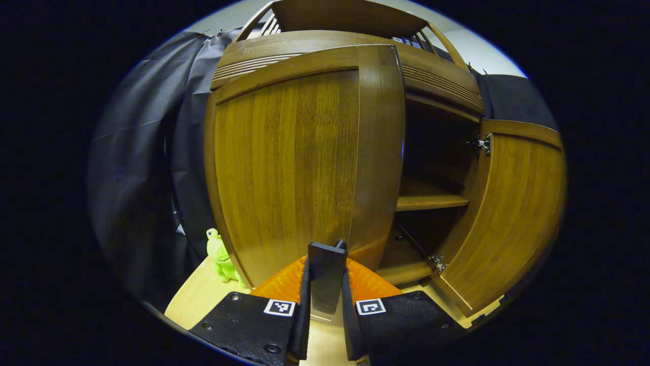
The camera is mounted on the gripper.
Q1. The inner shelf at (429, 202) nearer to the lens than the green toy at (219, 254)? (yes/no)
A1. yes

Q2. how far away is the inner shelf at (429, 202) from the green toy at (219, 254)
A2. about 52.4cm

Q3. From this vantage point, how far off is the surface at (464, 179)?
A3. about 27.1cm

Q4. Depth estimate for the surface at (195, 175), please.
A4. about 49.4cm

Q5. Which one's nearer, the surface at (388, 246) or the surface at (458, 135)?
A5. the surface at (458, 135)

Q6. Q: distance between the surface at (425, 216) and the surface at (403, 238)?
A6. about 15.2cm

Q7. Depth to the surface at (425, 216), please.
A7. about 44.3cm

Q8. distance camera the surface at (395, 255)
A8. about 44.7cm

